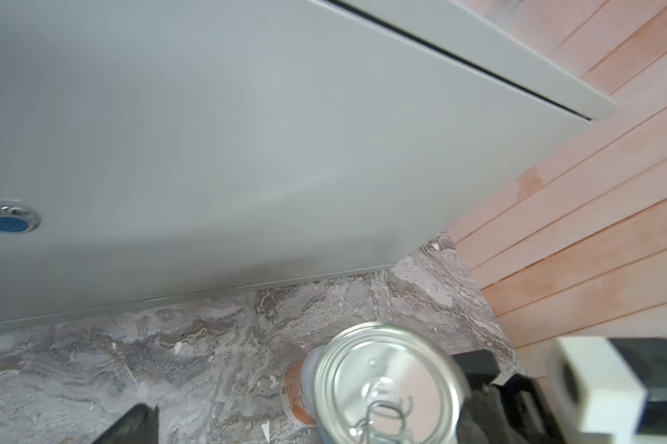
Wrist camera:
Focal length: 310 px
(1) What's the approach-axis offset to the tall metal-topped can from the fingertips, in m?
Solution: About 0.059 m
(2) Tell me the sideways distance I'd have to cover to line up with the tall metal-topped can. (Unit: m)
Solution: 0.051 m to the right
